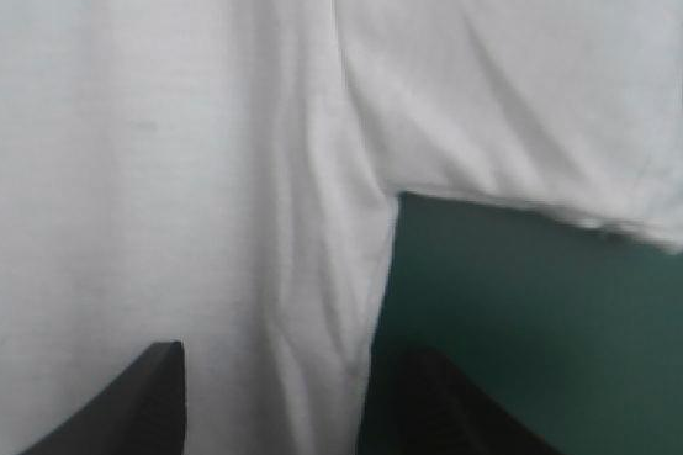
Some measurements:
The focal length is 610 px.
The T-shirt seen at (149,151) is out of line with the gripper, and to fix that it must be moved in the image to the right.
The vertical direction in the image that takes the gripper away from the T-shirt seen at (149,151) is down.
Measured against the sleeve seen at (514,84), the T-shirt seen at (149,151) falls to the left in the image.
